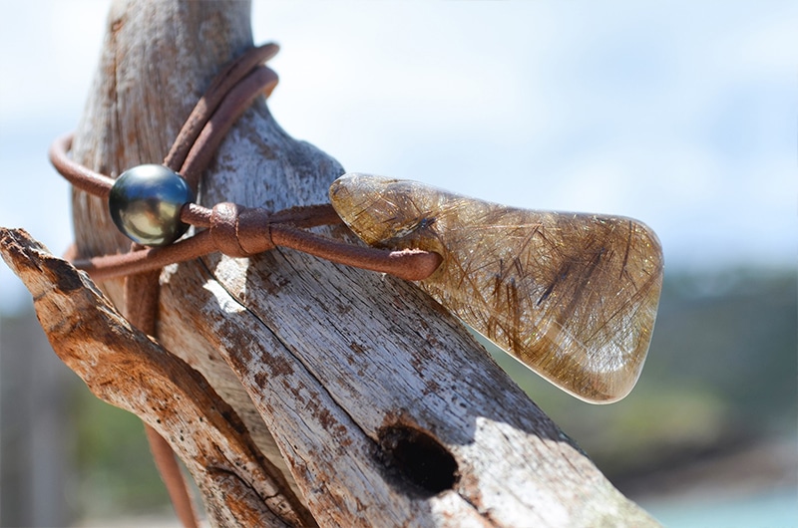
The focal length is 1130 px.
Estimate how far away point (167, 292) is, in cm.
16.0
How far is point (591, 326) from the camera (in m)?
0.14
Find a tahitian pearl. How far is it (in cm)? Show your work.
Location: (150, 204)
Edge pixels: (130, 168), (170, 243)
Apparent size = √((170 - 130)² + (243 - 168)²) = 85 px
True size ≈ 1.2 cm
Depth = focal length · true size / apparent size = 1130 · 1.2 / 85 = 16.0 cm
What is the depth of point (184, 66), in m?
0.17
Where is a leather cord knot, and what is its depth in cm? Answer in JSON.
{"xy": [240, 230], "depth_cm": 14.7}
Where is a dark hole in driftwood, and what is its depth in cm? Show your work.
Location: (418, 458)
Edge pixels: (379, 430), (453, 485)
Apparent size = √((453 - 379)² + (485 - 430)²) = 92 px
True size ≈ 1.1 cm
Depth = focal length · true size / apparent size = 1130 · 1.1 / 92 = 13.5 cm
